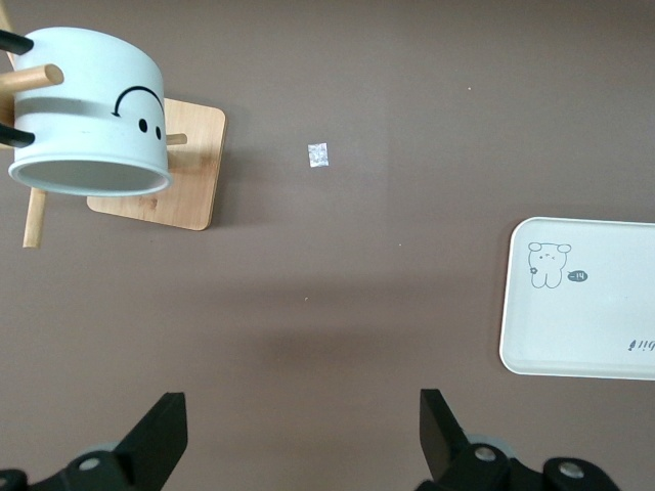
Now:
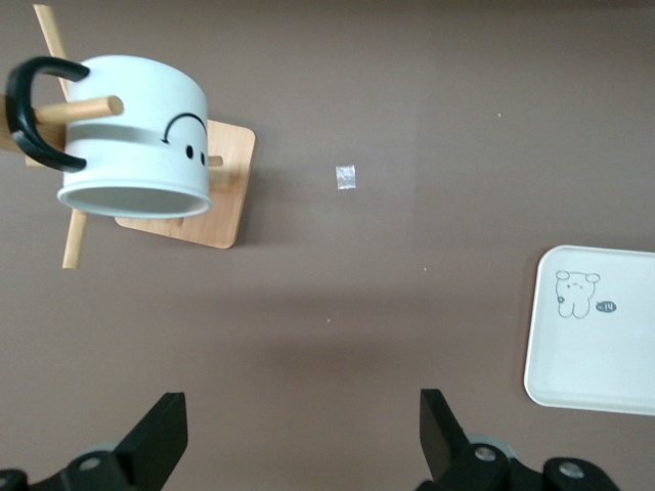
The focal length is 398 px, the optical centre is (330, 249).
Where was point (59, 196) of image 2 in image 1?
[11, 172]
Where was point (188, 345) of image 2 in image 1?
[168, 327]
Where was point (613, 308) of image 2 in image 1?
[584, 277]
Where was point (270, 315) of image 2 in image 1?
[248, 295]
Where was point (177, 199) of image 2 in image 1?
[134, 175]
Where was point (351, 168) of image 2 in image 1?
[323, 146]
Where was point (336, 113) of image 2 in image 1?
[306, 90]
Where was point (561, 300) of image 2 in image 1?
[534, 271]
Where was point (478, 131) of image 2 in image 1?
[448, 105]
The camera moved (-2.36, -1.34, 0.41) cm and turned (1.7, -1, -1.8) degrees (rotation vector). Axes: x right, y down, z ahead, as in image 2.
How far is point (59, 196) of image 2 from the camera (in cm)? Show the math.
Match in image 1: (11, 172)
Lens distortion: small
With the camera's turn undone = (11, 172) rotated by (-1.7, 1, 1.8) degrees = (26, 175)
Disparity in x = 26 − 59 = -33 px
Pixels from centre = 26 − 330 = -304 px
Depth = (focal length × move right − pixels from centre × move ahead) ÷ disparity = (398 × (-2.36) − (-304) × 0.41) ÷ (-33) = (-939.28 − (-124.64)) ÷ (-33) = -814.64 ÷ (-33) = 24.7 cm
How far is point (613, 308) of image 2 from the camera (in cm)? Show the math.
Match in image 1: (584, 277)
Lens distortion: small
With the camera's turn undone = (584, 277) rotated by (-1.7, 1, 1.8) degrees = (593, 297)
Disparity in x = 593 − 613 = -20 px
Pixels from centre = 593 − 330 = 263 px
Depth = (focal length × move right − pixels from centre × move ahead) ÷ disparity = (398 × (-2.36) − 263 × 0.41) ÷ (-20) = (-939.28 − 107.83) ÷ (-20) = -1047.11 ÷ (-20) = 52.4 cm
